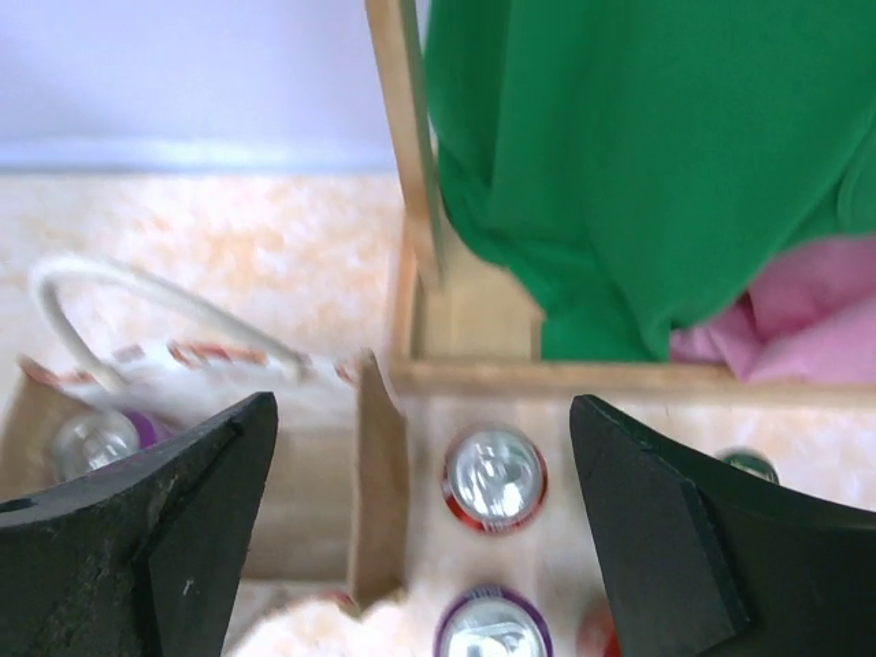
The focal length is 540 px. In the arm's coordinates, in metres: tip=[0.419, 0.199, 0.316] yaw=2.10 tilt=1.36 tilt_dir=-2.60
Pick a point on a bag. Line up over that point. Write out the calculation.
Bag: at (333, 513)
Where the gripper would land: (454, 516)
Offset right in the image: about -0.099 m
Offset up in the image: about 0.017 m
Image right, in the arm's axes = (cos(yaw), sin(yaw)) = (cos(2.10), sin(2.10)) = (-0.505, 0.863)
Image up, in the arm's axes = (-sin(yaw), cos(yaw)) = (-0.863, -0.505)
Move = offset right * image right + offset up * image up = -0.099 * (-0.505, 0.863) + 0.017 * (-0.863, -0.505) = (0.035, -0.094) m
New position = tip + move = (0.419, 0.199) + (0.035, -0.094) = (0.454, 0.105) m
Length of the move = sqrt(0.035^2 + (-0.094)^2) = 0.100 m
Lined up to begin with (within 0.02 m)? 0.100 >= 0.02, so no
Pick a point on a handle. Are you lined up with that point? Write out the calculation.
Handle: at (65, 267)
Where the gripper would land: (454, 516)
Offset right in the image: about -0.164 m
Offset up in the image: about 0.083 m
Image right, in the arm's axes = (cos(yaw), sin(yaw)) = (cos(2.10), sin(2.10)) = (-0.505, 0.863)
Image up, in the arm's axes = (-sin(yaw), cos(yaw)) = (-0.863, -0.505)
Move = offset right * image right + offset up * image up = -0.164 * (-0.505, 0.863) + 0.083 * (-0.863, -0.505) = (0.011, -0.183) m
New position = tip + move = (0.419, 0.199) + (0.011, -0.183) = (0.430, 0.016) m
Length of the move = sqrt(0.011^2 + (-0.183)^2) = 0.183 m
Lined up (within 0.02 m)? 0.183 >= 0.02, so no
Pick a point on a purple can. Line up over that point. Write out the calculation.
Purple can: at (490, 619)
Where the gripper would land: (454, 516)
Offset right in the image: about 0.019 m
Offset up in the image: about -0.055 m
Image right, in the arm's axes = (cos(yaw), sin(yaw)) = (cos(2.10), sin(2.10)) = (-0.505, 0.863)
Image up, in the arm's axes = (-sin(yaw), cos(yaw)) = (-0.863, -0.505)
Move = offset right * image right + offset up * image up = 0.019 * (-0.505, 0.863) + (-0.055) * (-0.863, -0.505) = (0.038, 0.044) m
New position = tip + move = (0.419, 0.199) + (0.038, 0.044) = (0.457, 0.243) m
Length of the move = sqrt(0.038^2 + 0.044^2) = 0.058 m
Lined up to begin with (within 0.02 m)? 0.058 >= 0.02, so no
